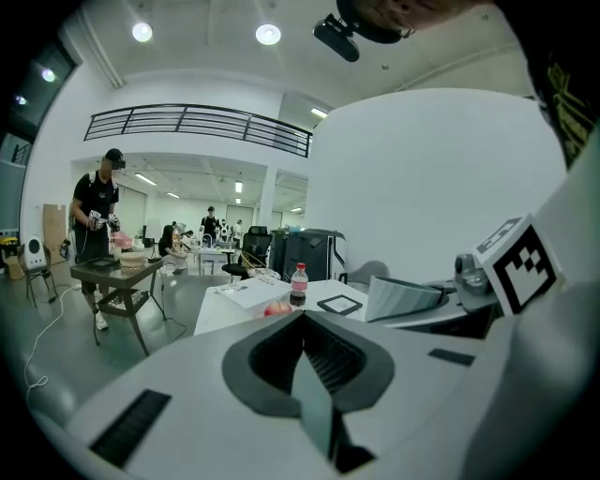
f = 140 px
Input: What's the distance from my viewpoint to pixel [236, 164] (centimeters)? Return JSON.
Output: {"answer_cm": 267.9}
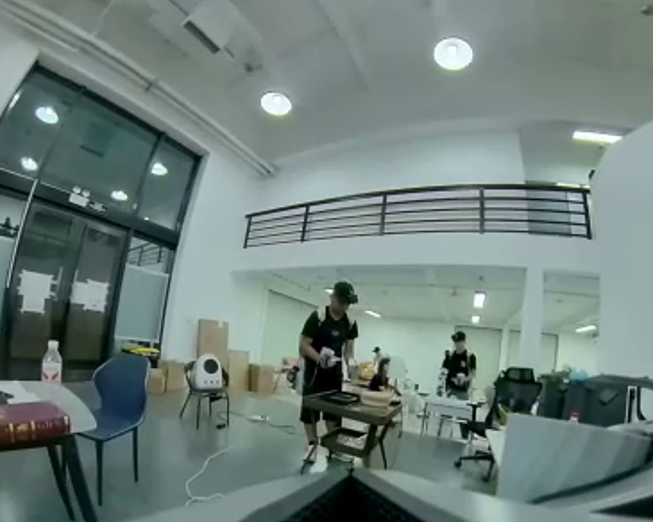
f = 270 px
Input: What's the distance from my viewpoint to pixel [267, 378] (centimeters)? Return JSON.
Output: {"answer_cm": 532.4}
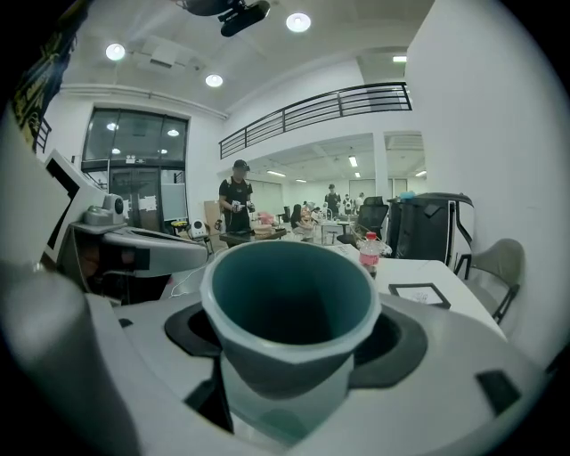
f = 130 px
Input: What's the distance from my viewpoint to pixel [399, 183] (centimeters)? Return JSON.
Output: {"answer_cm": 522.7}
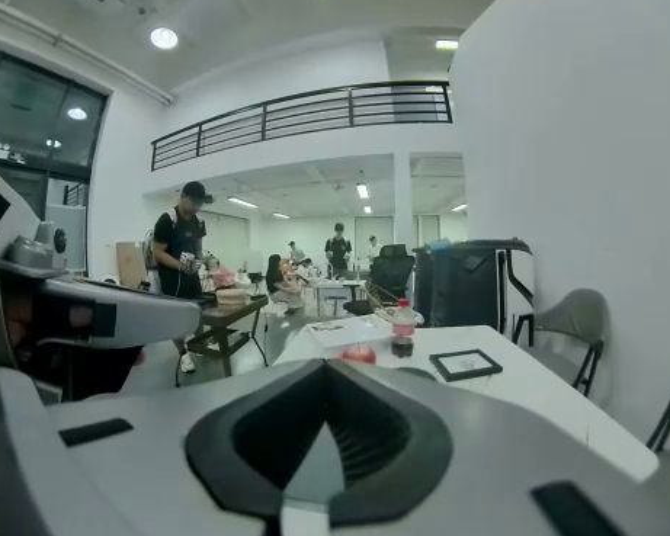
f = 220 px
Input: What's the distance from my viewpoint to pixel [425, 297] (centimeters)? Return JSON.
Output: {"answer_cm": 219.2}
